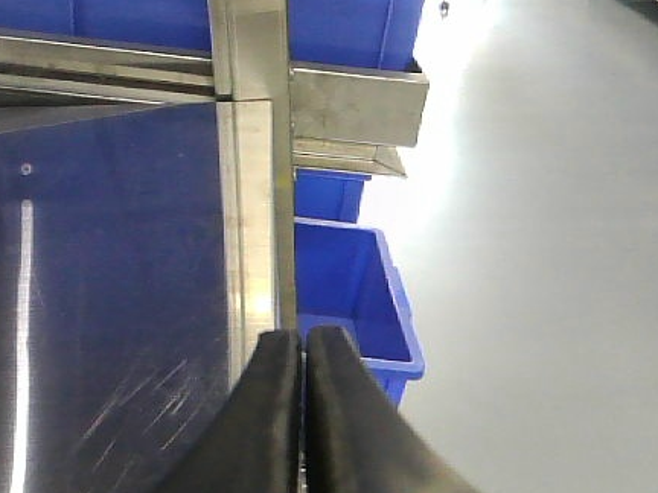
How far is point (285, 130) from me, looking through this camera? Round it. Tell me briefly.

Somewhere near 0.63 meters.

Which one is more in the foreground, point (523, 470) or point (401, 127)? Tell me briefly.

Should be point (401, 127).

camera to point (296, 335) longer than camera to point (63, 22)? Write 1 for yes and 0 for no.

0

Where along the depth axis is point (468, 297), counting from the camera? Round it. Tell me briefly.

1.68 meters from the camera.

Has point (509, 305) got more than 0.7 meters of space between it and the camera? Write 1 for yes and 0 for no.

1

